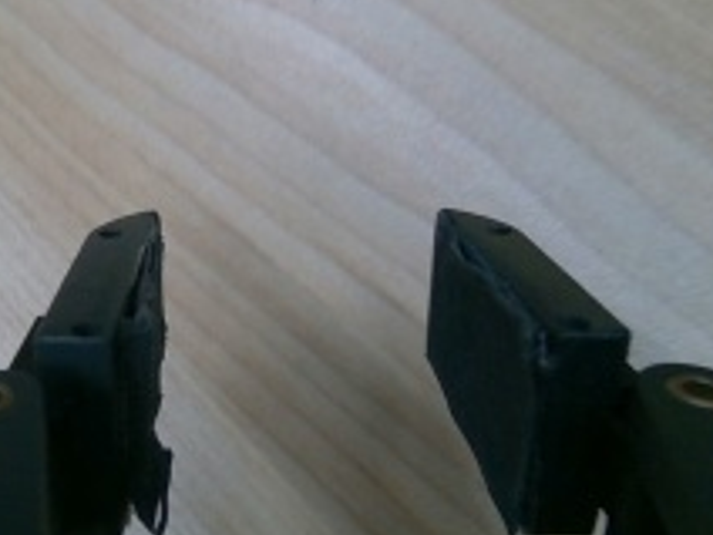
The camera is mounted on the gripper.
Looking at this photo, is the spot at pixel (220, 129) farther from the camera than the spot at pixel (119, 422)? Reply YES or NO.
YES.

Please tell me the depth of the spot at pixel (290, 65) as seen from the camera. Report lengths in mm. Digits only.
135

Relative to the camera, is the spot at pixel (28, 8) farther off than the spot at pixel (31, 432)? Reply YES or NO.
YES.

